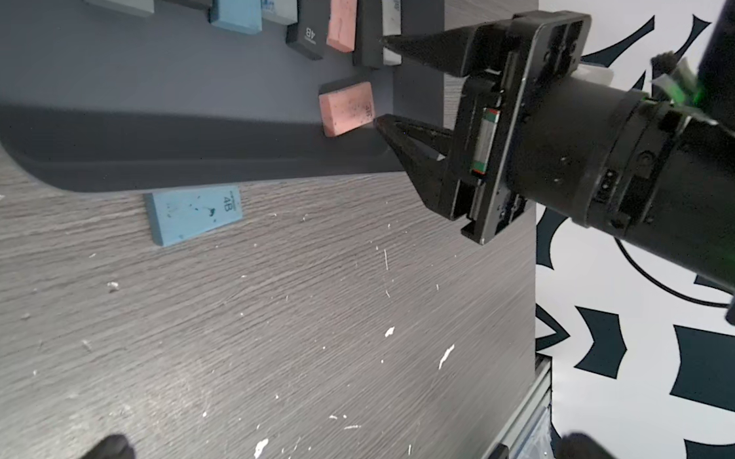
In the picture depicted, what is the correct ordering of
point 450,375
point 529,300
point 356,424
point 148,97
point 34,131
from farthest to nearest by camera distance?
point 529,300, point 450,375, point 356,424, point 148,97, point 34,131

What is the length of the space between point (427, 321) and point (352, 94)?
21.8 cm

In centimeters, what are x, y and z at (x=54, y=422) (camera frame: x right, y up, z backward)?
(-12.5, -7.2, -16.9)

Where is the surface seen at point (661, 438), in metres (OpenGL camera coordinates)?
(0.428, -0.287, -0.688)

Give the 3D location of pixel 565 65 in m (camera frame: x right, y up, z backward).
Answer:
(0.087, 0.068, -0.199)

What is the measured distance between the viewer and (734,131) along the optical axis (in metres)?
0.148

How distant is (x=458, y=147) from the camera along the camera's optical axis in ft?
0.651

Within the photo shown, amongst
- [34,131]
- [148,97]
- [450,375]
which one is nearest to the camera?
[34,131]

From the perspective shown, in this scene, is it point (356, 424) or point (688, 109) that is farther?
point (356, 424)

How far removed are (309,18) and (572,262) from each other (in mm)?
595

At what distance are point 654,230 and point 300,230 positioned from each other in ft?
0.590

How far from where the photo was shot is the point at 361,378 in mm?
338

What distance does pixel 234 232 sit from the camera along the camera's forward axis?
0.232 meters

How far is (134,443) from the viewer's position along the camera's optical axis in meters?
0.197

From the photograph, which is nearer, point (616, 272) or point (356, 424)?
point (356, 424)

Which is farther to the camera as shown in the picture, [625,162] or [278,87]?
[278,87]

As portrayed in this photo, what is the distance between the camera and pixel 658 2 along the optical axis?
58.1 centimetres

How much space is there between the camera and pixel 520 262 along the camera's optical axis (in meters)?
0.625

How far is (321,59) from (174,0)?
0.330 feet

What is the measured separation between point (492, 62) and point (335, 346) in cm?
20.2

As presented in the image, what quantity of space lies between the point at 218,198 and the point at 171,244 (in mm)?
30

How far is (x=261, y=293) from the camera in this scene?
250mm

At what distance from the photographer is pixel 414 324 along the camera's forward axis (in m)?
0.397
